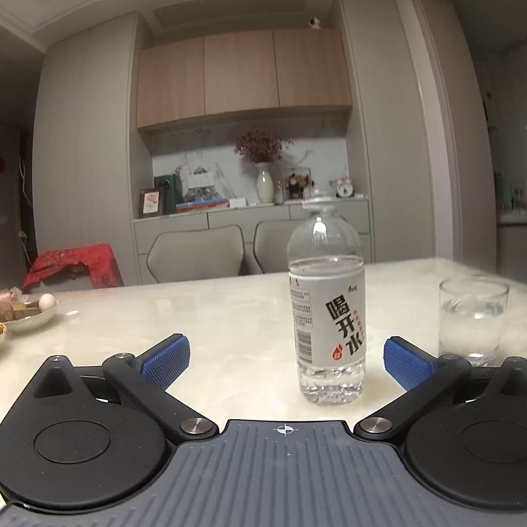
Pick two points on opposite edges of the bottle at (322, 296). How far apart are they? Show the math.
Real span ~ 5.5 cm
Opposite edges: (291, 300), (364, 293)
Apparent span = sqrt((364 - 291)**2 + (300 - 293)**2) = 73 px
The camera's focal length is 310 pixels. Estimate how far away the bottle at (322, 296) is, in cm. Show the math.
Depth = focal length * real span / apparent span = 310 * 5.5 / 73 = 23.4 cm
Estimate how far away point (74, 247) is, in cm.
145.1
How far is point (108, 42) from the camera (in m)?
1.250
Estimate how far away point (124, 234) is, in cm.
146.9
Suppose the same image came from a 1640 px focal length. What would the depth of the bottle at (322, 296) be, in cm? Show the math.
Depth = focal length * real span / apparent span = 1640 * 5.5 / 73 = 123.6 cm
